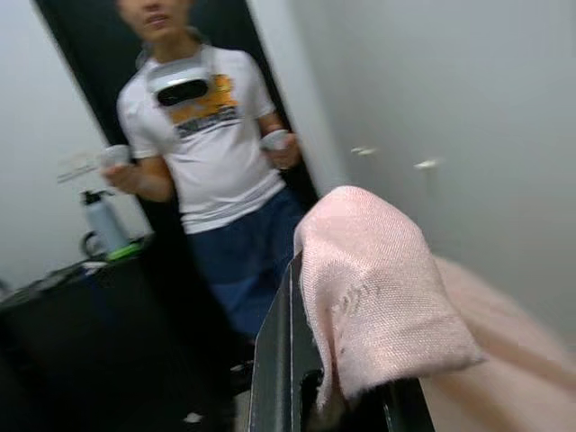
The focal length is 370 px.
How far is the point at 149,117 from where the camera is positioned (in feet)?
3.276

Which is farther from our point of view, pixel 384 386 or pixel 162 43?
pixel 162 43

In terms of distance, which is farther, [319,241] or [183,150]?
[183,150]

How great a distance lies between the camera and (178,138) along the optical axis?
1006 mm

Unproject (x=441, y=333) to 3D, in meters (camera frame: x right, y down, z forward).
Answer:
(0.027, 0.021, 0.063)

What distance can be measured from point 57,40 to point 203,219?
32.81 inches

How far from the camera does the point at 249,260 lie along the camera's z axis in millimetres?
1005

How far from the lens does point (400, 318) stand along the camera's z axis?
6.3 cm

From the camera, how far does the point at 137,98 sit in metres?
1.000

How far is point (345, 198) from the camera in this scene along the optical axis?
0.301ft

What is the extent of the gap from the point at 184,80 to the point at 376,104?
494mm

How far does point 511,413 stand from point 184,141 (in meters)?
1.000

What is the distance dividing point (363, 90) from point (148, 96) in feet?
1.885

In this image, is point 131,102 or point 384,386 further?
point 131,102

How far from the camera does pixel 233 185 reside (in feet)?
3.303

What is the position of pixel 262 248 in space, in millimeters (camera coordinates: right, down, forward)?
(-72, 104, 1010)

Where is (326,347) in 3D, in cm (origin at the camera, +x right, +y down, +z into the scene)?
(0.7, 2.6, 6.9)

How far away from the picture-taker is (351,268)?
0.233 feet

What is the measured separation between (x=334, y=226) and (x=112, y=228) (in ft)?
4.270

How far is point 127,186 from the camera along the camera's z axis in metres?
0.943

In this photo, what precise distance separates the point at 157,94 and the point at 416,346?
102.8 centimetres
